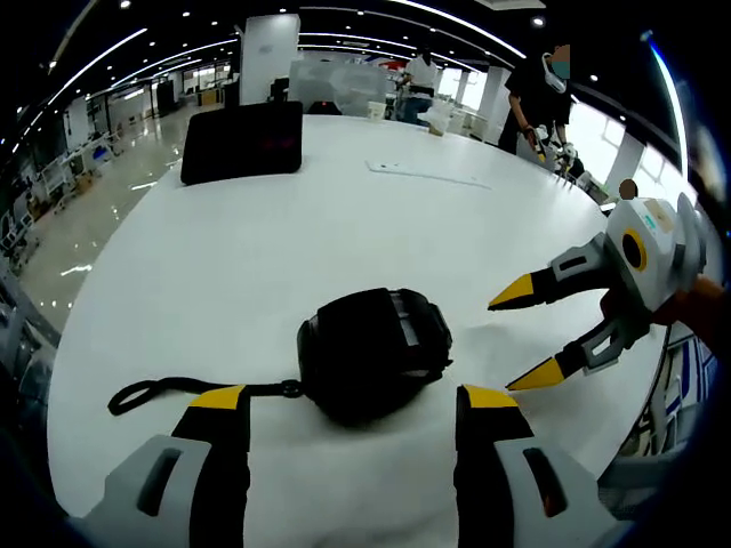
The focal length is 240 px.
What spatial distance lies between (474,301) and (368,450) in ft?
0.607

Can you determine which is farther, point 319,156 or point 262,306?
point 319,156

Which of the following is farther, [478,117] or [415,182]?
[478,117]

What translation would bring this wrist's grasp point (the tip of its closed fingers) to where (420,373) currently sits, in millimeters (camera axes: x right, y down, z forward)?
(30, -7, 5)

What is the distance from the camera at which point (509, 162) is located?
2.710ft

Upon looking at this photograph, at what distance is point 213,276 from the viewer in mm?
218

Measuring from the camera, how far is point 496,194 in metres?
0.481

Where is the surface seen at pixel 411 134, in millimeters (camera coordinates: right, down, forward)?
(190, -529, 753)

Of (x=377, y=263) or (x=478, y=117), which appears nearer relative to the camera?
(x=377, y=263)

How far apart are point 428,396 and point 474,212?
340 mm

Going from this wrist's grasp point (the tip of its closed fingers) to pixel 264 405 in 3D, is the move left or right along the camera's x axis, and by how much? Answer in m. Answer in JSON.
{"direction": "left", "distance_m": 0.072}

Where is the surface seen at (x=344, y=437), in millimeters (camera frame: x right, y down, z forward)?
(-11, 111, 143)

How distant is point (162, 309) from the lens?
0.181 metres

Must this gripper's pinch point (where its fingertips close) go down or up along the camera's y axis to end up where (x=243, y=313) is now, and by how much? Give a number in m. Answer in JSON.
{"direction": "up", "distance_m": 0.028}

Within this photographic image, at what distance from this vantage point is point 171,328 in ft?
0.562

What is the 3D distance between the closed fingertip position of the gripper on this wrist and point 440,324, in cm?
5.3

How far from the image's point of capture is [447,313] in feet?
0.750

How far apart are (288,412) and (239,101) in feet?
17.849

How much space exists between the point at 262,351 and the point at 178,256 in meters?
0.170

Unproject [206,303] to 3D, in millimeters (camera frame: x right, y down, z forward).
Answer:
(-146, 23, 197)

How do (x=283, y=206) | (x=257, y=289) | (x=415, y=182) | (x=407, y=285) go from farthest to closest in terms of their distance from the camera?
(x=415, y=182)
(x=283, y=206)
(x=407, y=285)
(x=257, y=289)

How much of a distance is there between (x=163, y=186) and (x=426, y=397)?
1.810 feet

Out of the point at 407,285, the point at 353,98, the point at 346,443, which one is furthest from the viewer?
the point at 353,98

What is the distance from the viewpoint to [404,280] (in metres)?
0.251

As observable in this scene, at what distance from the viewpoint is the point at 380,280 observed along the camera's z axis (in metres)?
0.246

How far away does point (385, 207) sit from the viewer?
0.345 meters

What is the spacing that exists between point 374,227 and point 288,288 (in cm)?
14.0
